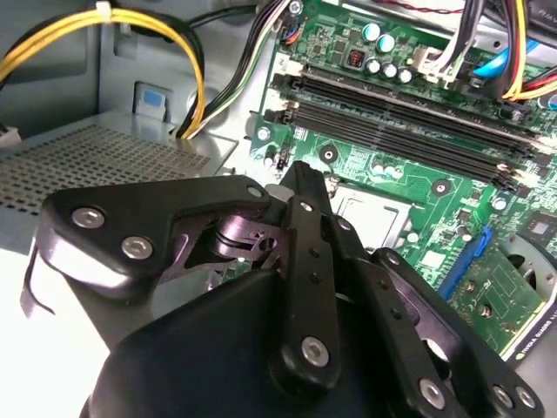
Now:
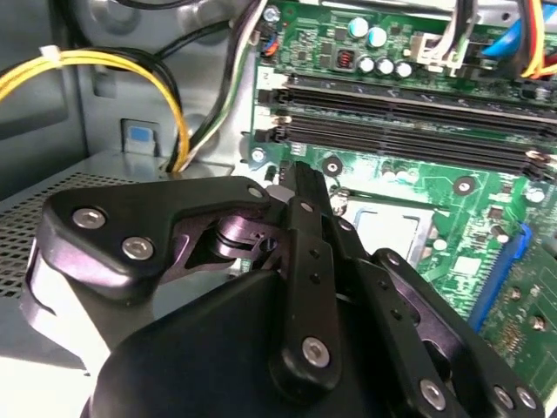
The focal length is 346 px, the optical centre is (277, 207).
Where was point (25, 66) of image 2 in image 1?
[76, 17]
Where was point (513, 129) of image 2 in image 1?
[489, 143]
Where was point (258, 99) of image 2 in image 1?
[272, 82]
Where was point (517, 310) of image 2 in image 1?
[470, 300]
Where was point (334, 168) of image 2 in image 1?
[330, 156]
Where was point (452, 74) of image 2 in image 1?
[446, 86]
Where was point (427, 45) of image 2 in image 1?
[428, 58]
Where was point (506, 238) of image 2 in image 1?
[469, 237]
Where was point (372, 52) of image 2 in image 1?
[380, 56]
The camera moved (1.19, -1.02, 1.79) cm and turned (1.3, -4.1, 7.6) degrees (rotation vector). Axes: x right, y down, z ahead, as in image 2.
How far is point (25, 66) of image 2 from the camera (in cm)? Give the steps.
Match in image 1: (76, 17)
Lens distortion: small
Corrected for the turn = (76, 17) rotated by (-1.3, 4.1, -7.6) degrees = (88, 59)
Disparity in x = 88 - 25 = 63 px
Pixels from centre = 88 - 277 = -189 px
Depth = (focal length · move right - pixels from centre · move ahead) / disparity = (346 · 1.19 - (-189) · 1.79) / 63 = (411.74 - (-338.31)) / 63 = 750.05 / 63 = 11.9 cm
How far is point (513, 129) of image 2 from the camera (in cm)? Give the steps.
Match in image 1: (489, 143)
Lens distortion: small
Corrected for the turn = (489, 143) rotated by (-1.3, 4.1, -7.6) degrees = (513, 118)
Disparity in y = 118 - 129 = -11 px
Pixels from centre = 118 - 207 = -89 px
Depth = (focal length · move down - pixels from centre · move ahead) / disparity = (346 · (-1.02) - (-89) · 1.79) / (-11) = (-352.92 - (-159.31)) / (-11) = -193.61 / (-11) = 17.6 cm
